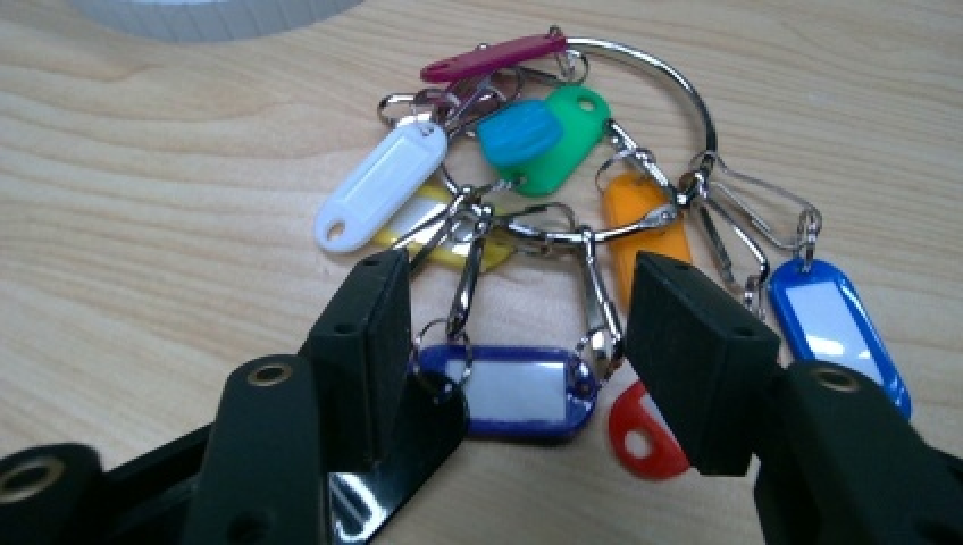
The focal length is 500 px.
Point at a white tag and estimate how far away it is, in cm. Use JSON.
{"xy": [403, 162], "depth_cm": 14.4}
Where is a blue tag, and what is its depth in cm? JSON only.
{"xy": [816, 305], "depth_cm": 13.0}
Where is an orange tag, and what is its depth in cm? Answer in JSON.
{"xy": [632, 196], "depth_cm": 14.3}
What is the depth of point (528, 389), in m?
0.119
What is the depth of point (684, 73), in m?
0.171
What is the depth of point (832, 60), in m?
0.174
